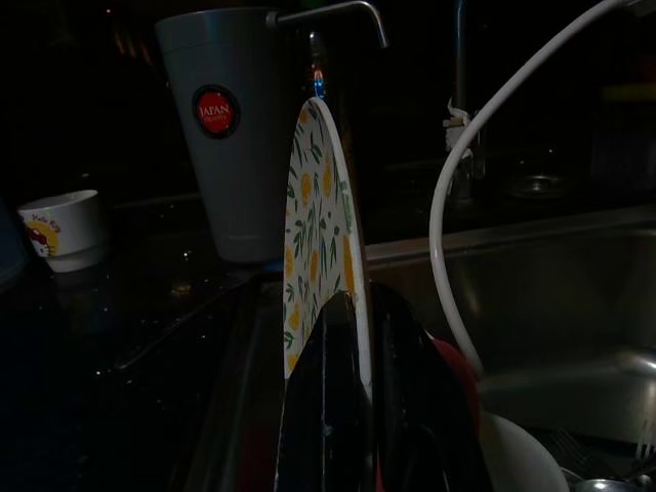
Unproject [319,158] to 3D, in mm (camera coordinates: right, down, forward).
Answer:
(-2, -31, 160)

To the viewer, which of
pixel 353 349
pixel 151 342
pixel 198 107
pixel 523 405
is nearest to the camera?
pixel 353 349

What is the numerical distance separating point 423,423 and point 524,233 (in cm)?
47.6

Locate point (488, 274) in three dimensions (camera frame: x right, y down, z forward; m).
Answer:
(0.190, 0.041, 0.481)

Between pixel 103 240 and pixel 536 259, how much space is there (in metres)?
0.521

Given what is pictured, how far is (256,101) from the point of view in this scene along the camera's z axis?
390 millimetres

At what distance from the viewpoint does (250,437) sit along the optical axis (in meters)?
0.283

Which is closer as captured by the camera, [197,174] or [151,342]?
[151,342]

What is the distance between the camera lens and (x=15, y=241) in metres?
0.528

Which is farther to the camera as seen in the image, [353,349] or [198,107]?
[198,107]

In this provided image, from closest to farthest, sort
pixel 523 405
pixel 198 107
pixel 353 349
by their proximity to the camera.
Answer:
1. pixel 353 349
2. pixel 198 107
3. pixel 523 405

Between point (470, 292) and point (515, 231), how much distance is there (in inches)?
3.52

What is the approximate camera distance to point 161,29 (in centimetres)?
38.0

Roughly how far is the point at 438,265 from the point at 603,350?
0.324 m

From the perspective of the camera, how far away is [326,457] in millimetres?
61

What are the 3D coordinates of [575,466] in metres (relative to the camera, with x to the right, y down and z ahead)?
(0.251, 0.229, 0.412)

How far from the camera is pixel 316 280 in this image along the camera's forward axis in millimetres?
175

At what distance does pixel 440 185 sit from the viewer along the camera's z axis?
0.364 m

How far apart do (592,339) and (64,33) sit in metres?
0.740

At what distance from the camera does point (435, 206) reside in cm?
35.8

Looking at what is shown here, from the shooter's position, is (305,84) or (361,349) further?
(305,84)

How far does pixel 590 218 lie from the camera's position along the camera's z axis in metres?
0.484

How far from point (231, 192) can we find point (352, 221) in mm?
345
